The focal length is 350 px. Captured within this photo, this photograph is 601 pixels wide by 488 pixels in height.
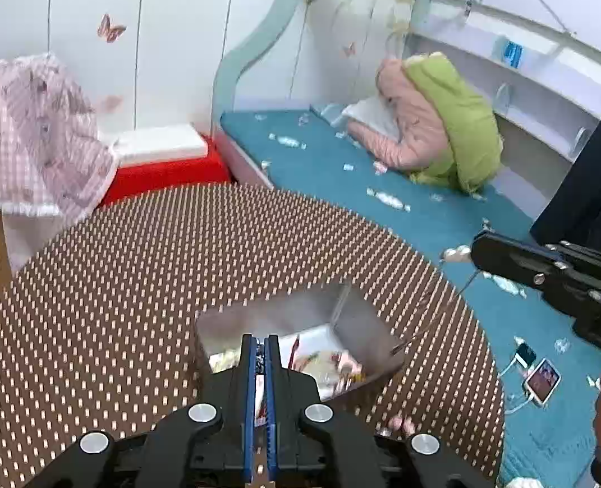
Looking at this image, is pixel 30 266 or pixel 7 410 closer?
pixel 7 410

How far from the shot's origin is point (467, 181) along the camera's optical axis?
4.408 feet

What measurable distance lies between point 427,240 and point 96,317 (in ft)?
3.217

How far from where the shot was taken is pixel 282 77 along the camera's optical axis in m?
1.618

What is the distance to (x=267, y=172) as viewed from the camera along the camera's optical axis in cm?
121.0

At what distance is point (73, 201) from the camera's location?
1.076 meters

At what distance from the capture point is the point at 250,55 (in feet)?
4.773

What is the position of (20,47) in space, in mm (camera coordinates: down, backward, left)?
(-836, -874, 1096)

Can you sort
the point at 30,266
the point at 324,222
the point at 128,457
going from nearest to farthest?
1. the point at 128,457
2. the point at 30,266
3. the point at 324,222

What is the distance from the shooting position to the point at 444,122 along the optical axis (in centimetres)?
125.4

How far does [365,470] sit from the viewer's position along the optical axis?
0.058 meters

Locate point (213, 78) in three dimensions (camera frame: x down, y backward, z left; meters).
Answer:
(-0.792, -1.461, 0.390)

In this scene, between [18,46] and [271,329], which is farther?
[18,46]

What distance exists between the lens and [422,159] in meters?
1.323

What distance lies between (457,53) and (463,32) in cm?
14.8

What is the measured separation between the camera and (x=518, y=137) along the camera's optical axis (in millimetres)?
1390

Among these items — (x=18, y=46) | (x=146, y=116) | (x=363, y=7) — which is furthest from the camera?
(x=363, y=7)

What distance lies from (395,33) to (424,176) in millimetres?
1023

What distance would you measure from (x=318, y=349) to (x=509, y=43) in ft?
5.761

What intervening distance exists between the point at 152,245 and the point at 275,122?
132.6 cm

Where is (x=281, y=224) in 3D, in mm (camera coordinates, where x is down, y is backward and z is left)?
(-26, -468, 26)

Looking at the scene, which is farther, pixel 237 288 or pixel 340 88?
pixel 340 88

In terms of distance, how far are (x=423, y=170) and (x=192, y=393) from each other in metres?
1.346
